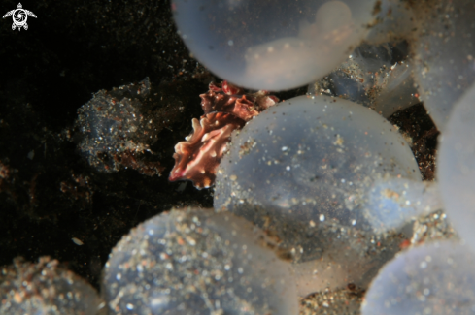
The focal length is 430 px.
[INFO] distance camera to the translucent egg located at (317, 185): 23 millimeters
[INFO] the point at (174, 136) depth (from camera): 32 millimeters
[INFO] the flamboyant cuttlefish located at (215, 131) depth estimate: 29 millimeters
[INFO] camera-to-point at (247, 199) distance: 24 millimeters
